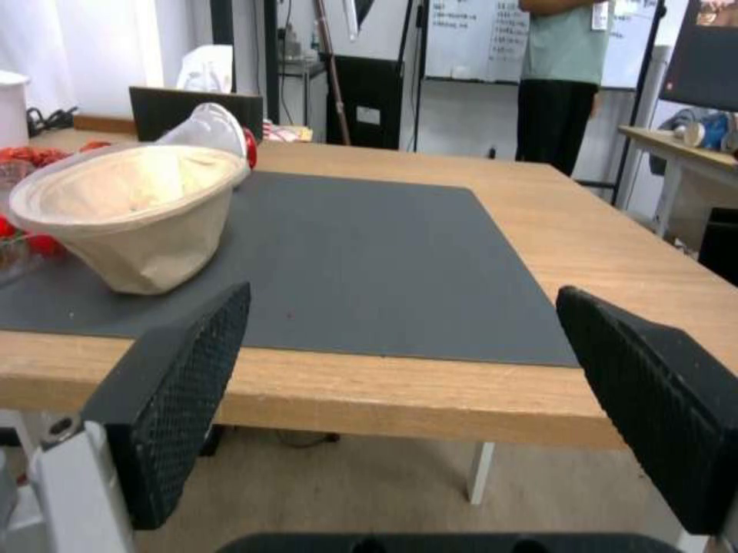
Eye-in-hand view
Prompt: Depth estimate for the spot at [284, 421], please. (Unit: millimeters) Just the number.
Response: 220

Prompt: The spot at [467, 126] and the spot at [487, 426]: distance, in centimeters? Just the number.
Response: 281.3

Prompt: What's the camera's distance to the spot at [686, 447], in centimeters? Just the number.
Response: 7.3

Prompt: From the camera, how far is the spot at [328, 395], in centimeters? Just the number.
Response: 21.9

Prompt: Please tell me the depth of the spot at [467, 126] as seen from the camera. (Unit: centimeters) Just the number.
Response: 279.2

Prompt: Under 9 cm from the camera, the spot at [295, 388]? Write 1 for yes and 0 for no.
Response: 0

